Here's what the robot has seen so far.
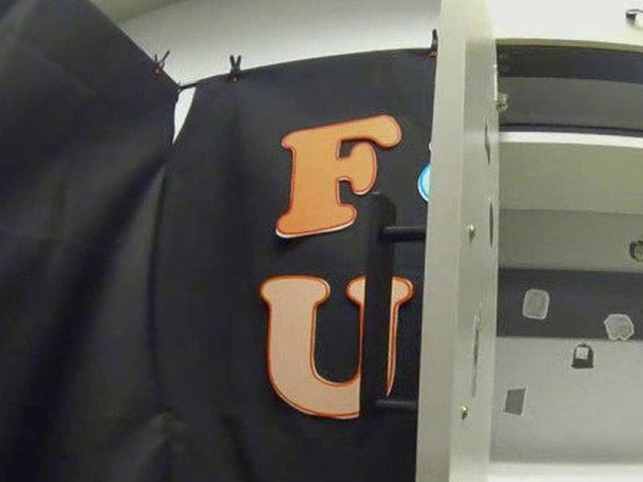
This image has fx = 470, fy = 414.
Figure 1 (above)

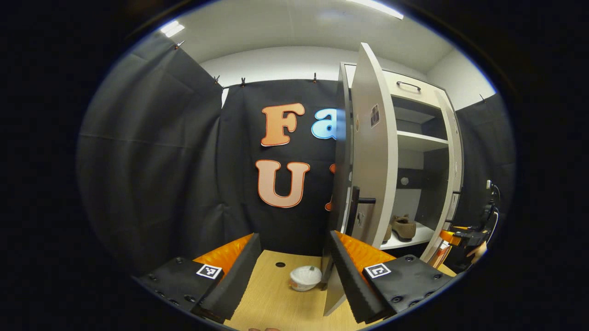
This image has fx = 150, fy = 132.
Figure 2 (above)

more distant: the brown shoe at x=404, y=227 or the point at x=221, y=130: the point at x=221, y=130
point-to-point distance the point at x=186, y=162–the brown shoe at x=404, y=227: 1060 mm
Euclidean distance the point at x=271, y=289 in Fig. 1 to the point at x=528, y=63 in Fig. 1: 688 mm
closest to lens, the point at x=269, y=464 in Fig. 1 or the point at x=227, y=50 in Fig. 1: the point at x=269, y=464 in Fig. 1
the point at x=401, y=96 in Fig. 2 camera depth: 386 mm
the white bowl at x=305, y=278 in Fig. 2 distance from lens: 437 mm
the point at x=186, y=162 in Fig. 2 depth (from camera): 636 mm
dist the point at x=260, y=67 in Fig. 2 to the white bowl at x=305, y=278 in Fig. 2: 1737 mm
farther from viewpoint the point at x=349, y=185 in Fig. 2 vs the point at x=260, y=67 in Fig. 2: the point at x=260, y=67 in Fig. 2
